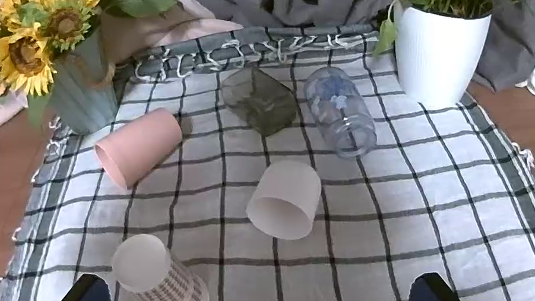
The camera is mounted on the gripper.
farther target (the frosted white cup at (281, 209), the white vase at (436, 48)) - The white vase.
